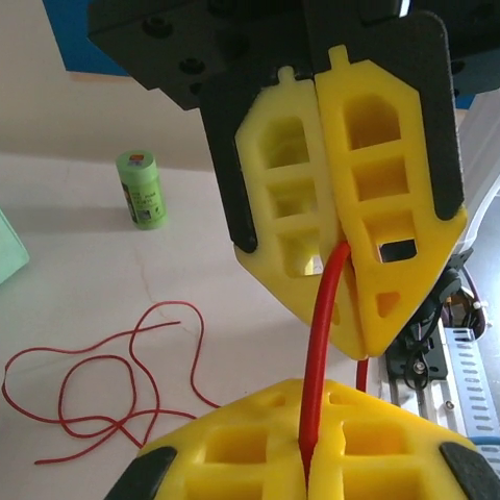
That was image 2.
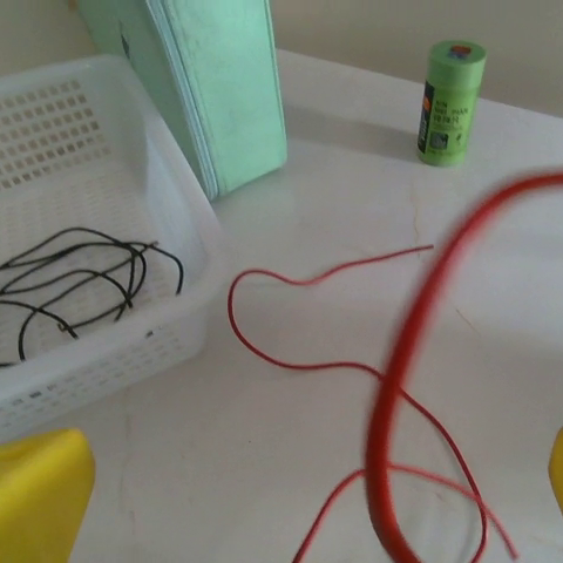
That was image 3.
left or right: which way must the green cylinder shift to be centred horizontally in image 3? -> Left.
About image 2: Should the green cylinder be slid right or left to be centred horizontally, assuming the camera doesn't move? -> Right.
